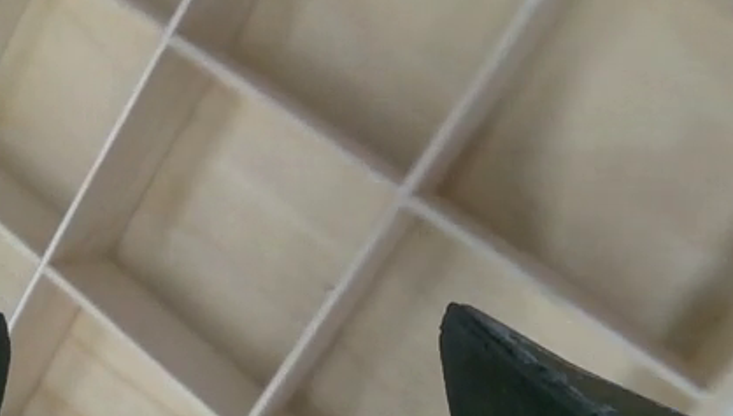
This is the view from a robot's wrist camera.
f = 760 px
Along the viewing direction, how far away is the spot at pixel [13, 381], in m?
0.35 m
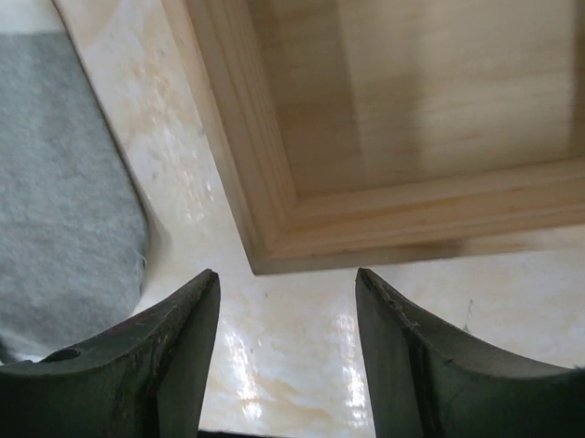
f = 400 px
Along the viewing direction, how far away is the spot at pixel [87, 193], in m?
0.19 m
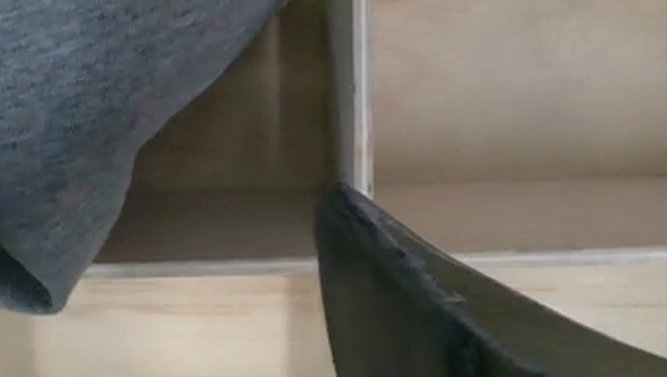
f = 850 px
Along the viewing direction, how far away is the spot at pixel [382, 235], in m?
0.12 m
